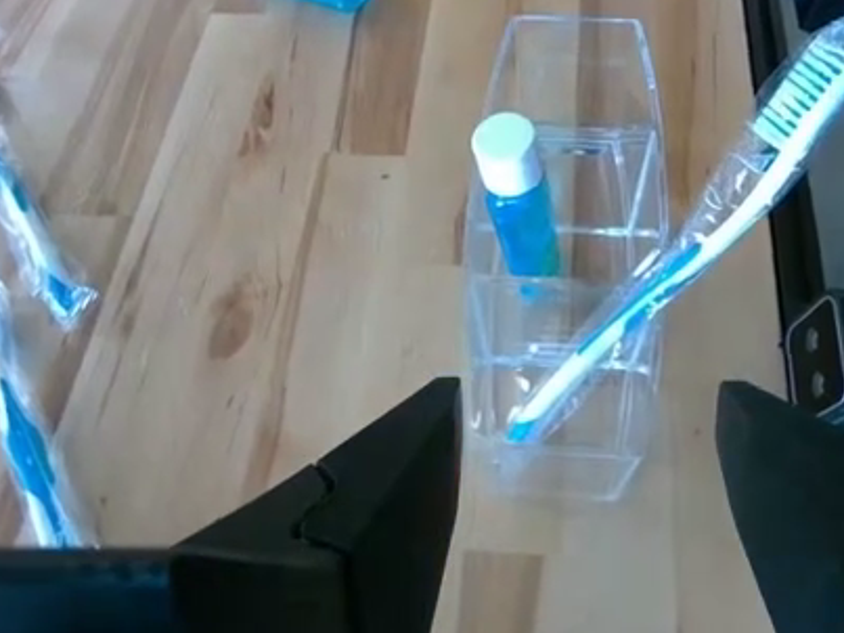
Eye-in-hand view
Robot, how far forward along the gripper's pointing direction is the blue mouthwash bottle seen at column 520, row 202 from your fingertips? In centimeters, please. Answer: 14.8 cm
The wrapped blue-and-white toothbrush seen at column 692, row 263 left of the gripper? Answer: No
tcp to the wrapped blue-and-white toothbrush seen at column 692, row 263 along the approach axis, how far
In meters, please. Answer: 0.103 m
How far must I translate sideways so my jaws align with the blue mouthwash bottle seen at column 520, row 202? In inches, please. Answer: Left 0.5 in
